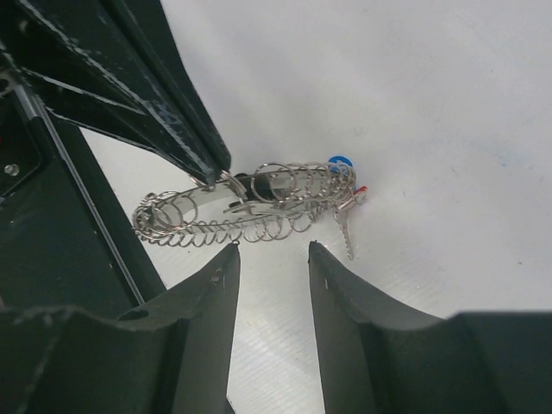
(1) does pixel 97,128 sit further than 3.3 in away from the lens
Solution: Yes
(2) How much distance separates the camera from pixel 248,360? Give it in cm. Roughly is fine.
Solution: 29
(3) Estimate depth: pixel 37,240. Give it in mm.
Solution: 354
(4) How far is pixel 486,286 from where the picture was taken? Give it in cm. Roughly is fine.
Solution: 26
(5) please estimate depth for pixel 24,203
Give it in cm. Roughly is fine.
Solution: 36
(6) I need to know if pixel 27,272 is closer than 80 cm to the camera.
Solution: Yes
